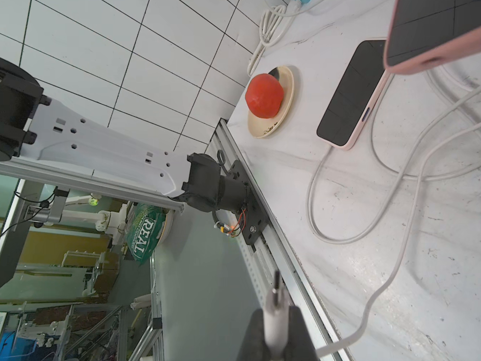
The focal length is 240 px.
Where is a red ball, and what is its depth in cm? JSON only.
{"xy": [265, 90], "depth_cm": 47.3}
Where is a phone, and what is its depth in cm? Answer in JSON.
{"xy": [363, 82], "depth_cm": 35.0}
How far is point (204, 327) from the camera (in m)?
0.524
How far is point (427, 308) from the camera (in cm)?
23.2
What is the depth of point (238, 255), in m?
0.492
